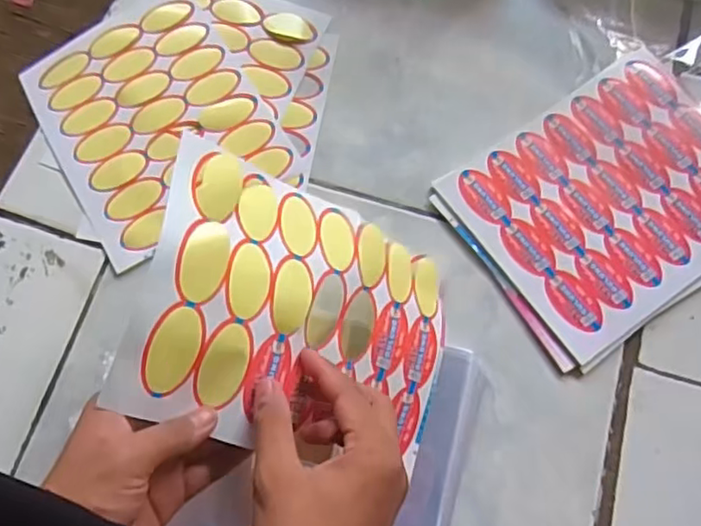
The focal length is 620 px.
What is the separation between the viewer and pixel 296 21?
0.569m

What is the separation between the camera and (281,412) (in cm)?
33.8

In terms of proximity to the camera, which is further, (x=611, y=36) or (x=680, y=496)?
(x=611, y=36)

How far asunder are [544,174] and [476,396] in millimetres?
188

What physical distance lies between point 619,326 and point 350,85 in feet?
0.964

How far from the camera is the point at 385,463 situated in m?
0.321

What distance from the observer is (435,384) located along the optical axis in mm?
456

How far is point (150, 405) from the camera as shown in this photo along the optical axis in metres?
0.328

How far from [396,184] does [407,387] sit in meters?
0.171

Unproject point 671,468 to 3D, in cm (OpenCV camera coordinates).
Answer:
(22.7, 14.5, 45.7)

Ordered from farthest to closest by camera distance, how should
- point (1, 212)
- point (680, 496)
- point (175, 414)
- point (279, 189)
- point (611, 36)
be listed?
point (611, 36), point (1, 212), point (680, 496), point (279, 189), point (175, 414)

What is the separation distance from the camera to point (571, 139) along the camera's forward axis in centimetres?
52.5

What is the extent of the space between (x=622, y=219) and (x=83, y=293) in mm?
430

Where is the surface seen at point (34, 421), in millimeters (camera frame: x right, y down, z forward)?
(-233, 117, 450)

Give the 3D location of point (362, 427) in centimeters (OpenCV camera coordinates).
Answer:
(0.6, 8.7, 33.2)

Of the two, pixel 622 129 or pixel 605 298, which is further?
pixel 622 129

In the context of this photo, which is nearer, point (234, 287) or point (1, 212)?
point (234, 287)

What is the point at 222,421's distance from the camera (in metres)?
0.344

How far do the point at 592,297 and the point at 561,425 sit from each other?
0.098 m

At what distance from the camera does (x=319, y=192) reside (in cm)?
51.1

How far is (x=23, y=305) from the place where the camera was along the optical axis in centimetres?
47.8

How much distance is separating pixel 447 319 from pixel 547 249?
0.314ft

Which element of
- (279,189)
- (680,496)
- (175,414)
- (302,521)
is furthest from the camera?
(680,496)
